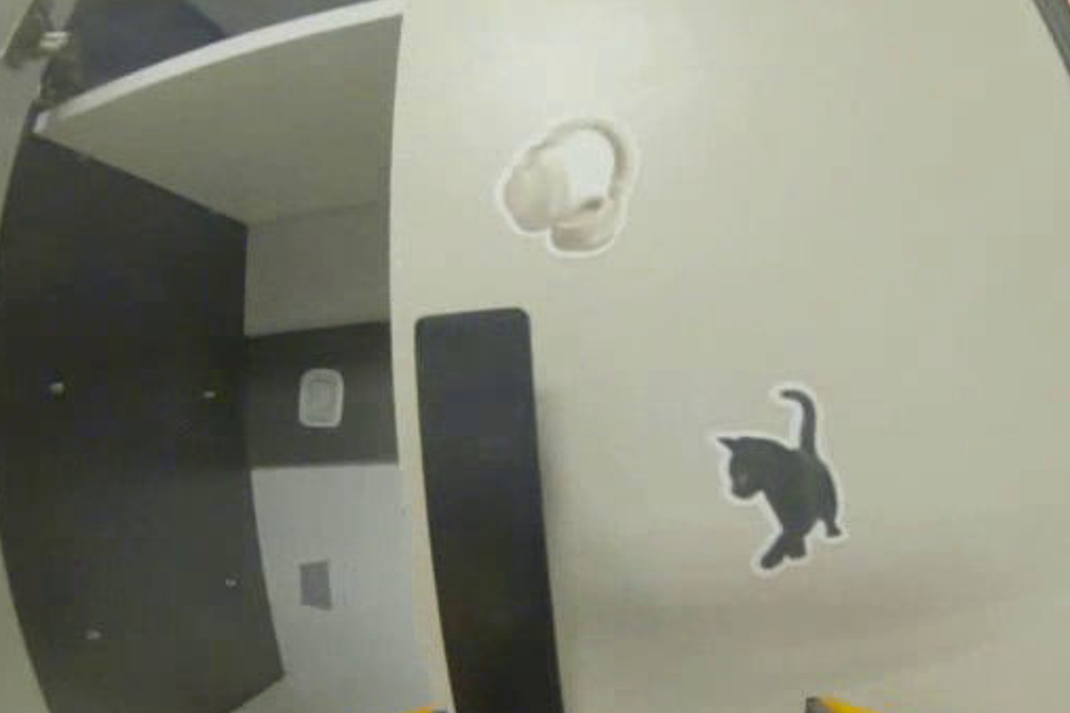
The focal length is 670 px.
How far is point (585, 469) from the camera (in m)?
0.198
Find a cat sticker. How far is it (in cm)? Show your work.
Pixel: (777, 469)
Edges: (727, 491), (830, 467)
Size in the image = √((830 − 727)² + (491 − 467)²) = 106 px
Actual size ≈ 3.2 cm
Distance = focal length × actual size ÷ size in the image = 670 × 3.2 ÷ 106 = 20.2 cm
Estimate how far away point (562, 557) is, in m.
0.199
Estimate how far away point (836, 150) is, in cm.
19.1
